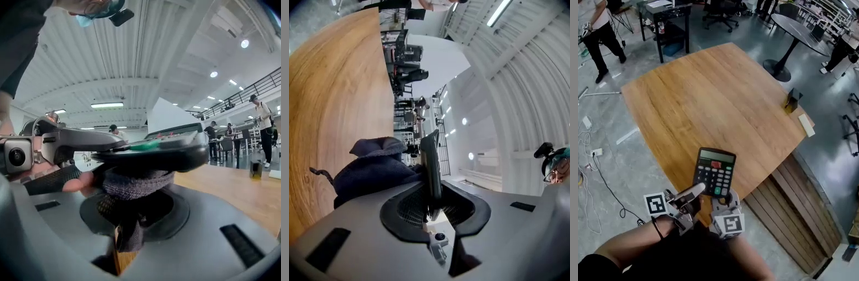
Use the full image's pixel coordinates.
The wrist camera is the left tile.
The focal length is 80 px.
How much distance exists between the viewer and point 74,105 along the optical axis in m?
2.76

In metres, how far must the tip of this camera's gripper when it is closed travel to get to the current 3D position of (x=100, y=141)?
0.07

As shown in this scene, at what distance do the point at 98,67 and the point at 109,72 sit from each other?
316mm

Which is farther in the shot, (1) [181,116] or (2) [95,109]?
(1) [181,116]

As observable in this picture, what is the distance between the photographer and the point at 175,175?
0.65 metres

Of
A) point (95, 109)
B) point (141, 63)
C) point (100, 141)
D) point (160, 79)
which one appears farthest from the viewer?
point (95, 109)

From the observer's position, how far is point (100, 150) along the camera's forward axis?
11.1cm

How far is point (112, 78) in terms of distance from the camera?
1.85 m

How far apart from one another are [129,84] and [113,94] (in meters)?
0.91

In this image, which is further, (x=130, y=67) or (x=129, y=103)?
(x=129, y=103)

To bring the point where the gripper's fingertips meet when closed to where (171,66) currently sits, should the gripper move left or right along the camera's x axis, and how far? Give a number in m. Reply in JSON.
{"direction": "right", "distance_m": 0.680}

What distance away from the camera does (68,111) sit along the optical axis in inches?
121.19

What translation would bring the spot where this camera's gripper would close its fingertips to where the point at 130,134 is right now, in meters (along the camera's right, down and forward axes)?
(-0.631, -0.415, 5.069)

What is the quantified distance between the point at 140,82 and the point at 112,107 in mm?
2022

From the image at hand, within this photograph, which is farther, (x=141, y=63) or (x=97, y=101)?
(x=97, y=101)

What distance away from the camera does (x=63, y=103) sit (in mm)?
2429

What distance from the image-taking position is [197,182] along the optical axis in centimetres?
46.8

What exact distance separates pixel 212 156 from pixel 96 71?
485.4 centimetres

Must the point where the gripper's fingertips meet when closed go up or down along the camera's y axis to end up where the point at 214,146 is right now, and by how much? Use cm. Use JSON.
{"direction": "down", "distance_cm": 18.4}

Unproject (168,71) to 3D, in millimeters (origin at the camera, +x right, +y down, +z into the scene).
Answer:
(648, -1559, 1516)

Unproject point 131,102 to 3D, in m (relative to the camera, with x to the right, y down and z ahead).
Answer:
(-0.367, -1.569, 3.192)

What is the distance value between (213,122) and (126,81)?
3.60 metres

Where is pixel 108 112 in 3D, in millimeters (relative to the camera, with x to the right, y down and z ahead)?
(-1557, -1371, 3801)

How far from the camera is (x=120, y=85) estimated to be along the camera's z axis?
1.96m

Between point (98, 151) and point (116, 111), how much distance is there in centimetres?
408.3

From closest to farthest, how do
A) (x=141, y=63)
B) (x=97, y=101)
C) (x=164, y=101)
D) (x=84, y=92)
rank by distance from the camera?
1. (x=141, y=63)
2. (x=84, y=92)
3. (x=97, y=101)
4. (x=164, y=101)

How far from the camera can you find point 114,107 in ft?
11.58
